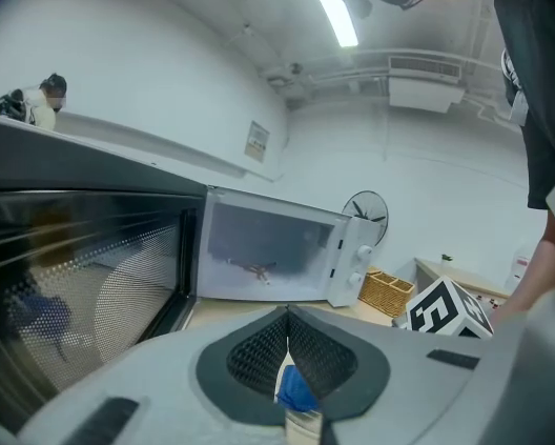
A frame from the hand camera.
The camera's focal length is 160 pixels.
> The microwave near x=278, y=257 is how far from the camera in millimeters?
574
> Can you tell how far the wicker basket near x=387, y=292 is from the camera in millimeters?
395
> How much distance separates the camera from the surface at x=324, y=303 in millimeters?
407
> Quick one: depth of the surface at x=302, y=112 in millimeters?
2677
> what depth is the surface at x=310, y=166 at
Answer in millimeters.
2573
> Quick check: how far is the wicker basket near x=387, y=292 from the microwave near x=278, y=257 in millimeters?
383
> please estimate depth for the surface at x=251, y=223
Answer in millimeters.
569
